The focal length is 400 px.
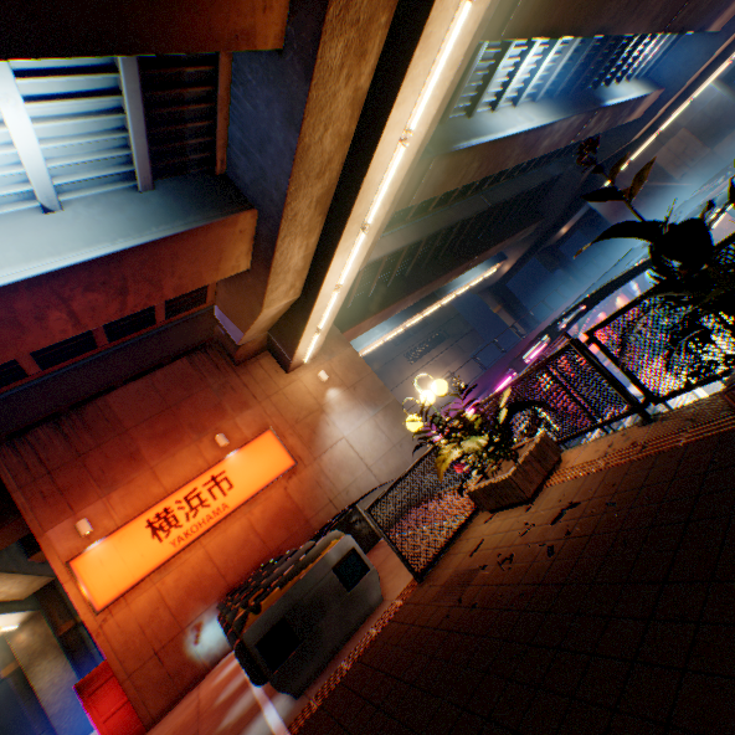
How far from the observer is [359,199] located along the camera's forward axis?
880 cm

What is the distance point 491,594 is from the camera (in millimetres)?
3983

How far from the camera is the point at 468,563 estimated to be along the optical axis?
4975mm

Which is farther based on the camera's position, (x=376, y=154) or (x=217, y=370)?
(x=217, y=370)

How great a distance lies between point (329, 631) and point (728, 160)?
152ft

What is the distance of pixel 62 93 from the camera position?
6236 mm

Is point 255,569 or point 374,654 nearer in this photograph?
point 374,654

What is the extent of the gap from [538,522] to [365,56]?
747 centimetres

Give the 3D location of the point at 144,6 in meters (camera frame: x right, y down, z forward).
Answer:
(-2.73, -4.42, 4.73)

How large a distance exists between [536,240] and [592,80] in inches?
719

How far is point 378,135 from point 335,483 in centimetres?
1128

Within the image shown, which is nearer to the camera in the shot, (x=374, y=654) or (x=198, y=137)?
(x=374, y=654)

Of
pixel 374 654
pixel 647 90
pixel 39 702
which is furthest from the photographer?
pixel 647 90

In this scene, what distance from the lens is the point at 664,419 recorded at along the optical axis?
4510 millimetres

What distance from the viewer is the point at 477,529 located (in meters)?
5.74

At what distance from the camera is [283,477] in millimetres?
14060

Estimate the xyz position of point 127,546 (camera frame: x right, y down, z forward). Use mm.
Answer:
(-6954, 5176, 11463)

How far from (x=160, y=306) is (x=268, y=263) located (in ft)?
14.3

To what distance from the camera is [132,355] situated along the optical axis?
46.7 ft

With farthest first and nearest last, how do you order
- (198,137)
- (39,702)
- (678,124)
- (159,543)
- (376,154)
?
1. (678,124)
2. (39,702)
3. (159,543)
4. (198,137)
5. (376,154)

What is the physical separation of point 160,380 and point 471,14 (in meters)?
13.5

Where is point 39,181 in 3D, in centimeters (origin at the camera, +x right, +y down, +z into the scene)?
(-566, -320, 668)

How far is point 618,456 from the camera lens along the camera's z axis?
453 centimetres
